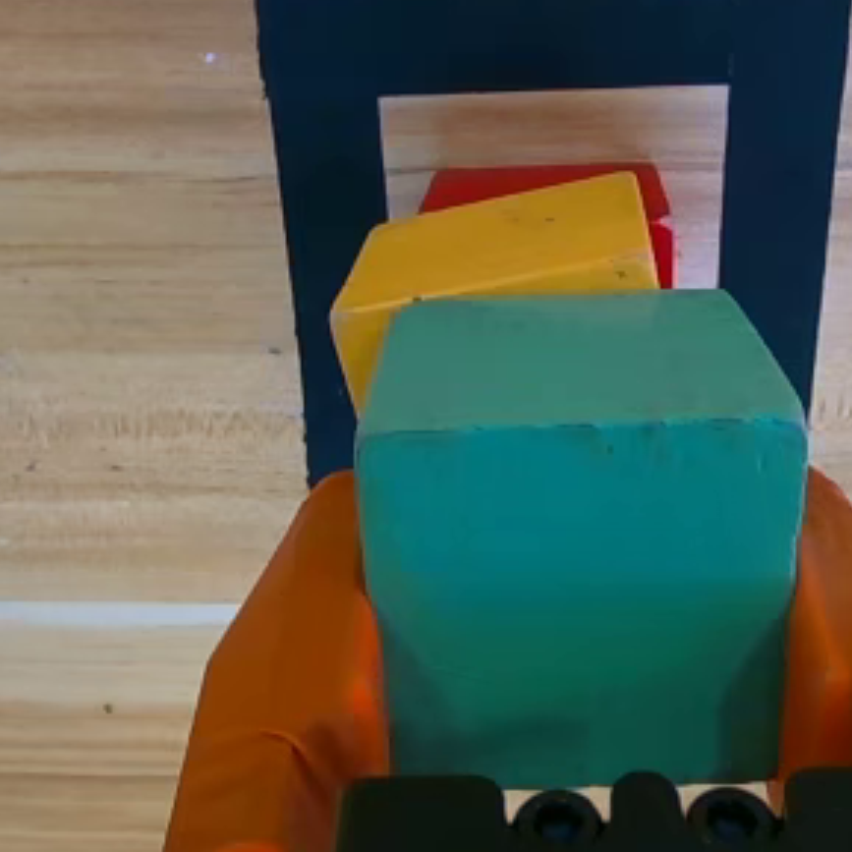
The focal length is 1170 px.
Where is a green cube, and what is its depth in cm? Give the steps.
Location: (573, 538)
Opposite edges: (362, 542), (801, 534)
Apparent size = √((801 − 362)² + (542 − 534)²) = 439 px
Physical size ≈ 4.2 cm
Depth = focal length × physical size ÷ apparent size = 1170 × 4.2 ÷ 439 = 11.2 cm
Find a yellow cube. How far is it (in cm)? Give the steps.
Location: (482, 257)
Opposite edges: (334, 332), (645, 204)
Apparent size = √((645 − 334)² + (332 − 204)²) = 336 px
Physical size ≈ 4.8 cm
Depth = focal length × physical size ÷ apparent size = 1170 × 4.8 ÷ 336 = 16.7 cm
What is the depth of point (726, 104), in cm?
20.5
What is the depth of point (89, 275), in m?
0.226
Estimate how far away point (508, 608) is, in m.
0.113
